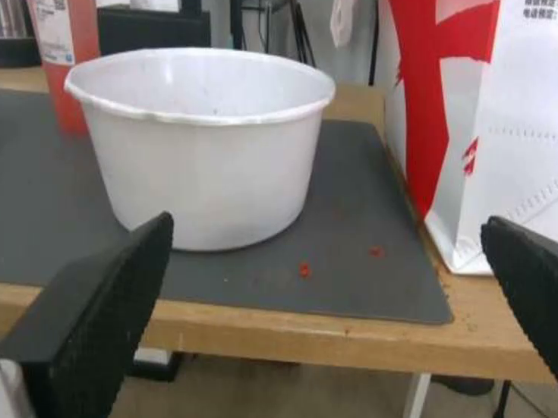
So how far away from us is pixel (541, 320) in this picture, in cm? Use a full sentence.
Pixel (541, 320) appears at a camera distance of 9.0cm.
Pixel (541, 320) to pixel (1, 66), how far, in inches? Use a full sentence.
The distance of pixel (541, 320) from pixel (1, 66) is about 36.7in.
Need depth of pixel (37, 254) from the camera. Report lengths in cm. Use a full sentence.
Pixel (37, 254) is at a depth of 29.4cm.
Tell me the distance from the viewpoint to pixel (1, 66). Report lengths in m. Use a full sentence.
The depth of pixel (1, 66) is 0.754m.
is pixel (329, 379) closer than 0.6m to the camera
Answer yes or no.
No
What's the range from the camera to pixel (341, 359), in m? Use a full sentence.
The range from the camera to pixel (341, 359) is 0.246m.
